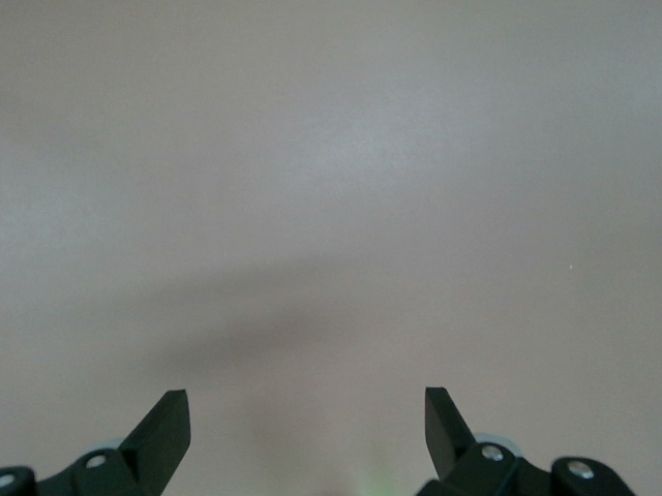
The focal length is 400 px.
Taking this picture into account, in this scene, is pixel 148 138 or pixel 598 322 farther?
pixel 598 322

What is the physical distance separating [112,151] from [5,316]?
0.320 m

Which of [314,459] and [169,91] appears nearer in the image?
[169,91]

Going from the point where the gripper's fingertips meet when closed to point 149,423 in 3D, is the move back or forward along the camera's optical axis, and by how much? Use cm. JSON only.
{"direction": "back", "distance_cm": 3.9}

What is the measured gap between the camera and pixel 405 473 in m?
0.691

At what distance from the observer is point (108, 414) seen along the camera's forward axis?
66.2 centimetres

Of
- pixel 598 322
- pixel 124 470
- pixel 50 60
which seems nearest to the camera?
pixel 124 470

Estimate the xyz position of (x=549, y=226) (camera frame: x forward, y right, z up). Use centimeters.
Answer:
(64.3, 34.9, 3.7)

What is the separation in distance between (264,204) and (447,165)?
11.53 inches

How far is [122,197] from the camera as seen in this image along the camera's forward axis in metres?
0.618

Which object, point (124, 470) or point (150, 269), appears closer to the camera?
point (124, 470)

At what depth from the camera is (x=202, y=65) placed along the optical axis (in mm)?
597

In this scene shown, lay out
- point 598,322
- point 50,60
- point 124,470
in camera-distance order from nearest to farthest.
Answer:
1. point 124,470
2. point 50,60
3. point 598,322

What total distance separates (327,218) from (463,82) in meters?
0.297

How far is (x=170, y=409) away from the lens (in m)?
0.134

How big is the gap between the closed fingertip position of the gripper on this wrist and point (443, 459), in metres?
0.059

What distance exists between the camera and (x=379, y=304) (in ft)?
2.136

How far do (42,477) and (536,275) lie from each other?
890 mm

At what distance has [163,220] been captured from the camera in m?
0.625

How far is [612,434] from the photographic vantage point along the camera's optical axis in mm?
692

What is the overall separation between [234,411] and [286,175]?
401 mm

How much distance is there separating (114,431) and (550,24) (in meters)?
0.956

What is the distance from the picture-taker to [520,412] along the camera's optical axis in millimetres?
682

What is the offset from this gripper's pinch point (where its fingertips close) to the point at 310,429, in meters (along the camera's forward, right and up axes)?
(0.512, -0.028, -0.245)

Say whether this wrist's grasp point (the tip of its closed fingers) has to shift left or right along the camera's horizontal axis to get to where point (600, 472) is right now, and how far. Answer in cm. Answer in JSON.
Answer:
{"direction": "right", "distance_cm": 7.3}

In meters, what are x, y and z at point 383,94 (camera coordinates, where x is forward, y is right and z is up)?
(0.610, 0.076, 0.237)

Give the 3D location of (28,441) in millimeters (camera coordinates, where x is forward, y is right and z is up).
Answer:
(662, -509, -321)
